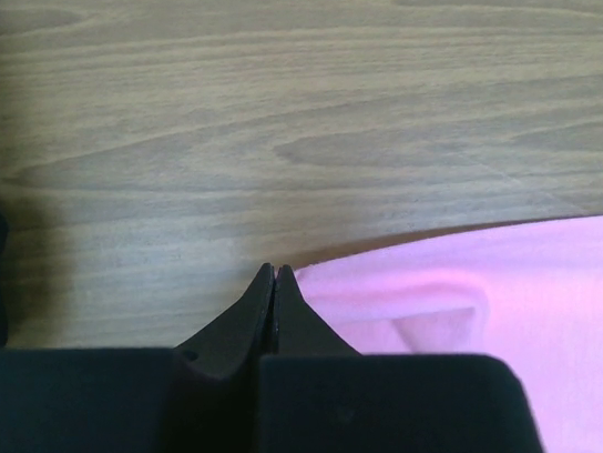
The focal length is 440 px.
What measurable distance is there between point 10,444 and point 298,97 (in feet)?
0.615

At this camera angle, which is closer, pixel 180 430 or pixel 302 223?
pixel 180 430

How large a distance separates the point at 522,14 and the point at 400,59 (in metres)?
0.065

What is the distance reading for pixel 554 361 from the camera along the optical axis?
20.6 cm

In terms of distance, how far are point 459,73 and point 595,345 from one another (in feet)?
0.474

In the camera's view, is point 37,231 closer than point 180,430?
No

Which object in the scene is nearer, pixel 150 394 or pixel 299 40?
pixel 150 394

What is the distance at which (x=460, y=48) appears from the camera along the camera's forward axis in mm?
206

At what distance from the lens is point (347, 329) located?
0.199 m

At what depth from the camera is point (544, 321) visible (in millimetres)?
206

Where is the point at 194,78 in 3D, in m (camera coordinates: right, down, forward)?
(-0.049, -0.068, 0.197)

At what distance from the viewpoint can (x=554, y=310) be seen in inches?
8.13

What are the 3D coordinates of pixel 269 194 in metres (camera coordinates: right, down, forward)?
(-0.015, -0.014, 0.198)

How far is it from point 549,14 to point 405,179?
109 mm

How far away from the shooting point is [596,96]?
21.0 centimetres

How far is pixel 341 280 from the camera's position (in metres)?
0.198

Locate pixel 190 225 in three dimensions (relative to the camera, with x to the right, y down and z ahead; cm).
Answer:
(-5.0, 0.0, 19.6)

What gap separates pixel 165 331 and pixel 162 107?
101mm

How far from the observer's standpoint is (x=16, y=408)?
0.031 metres

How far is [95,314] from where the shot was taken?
192mm
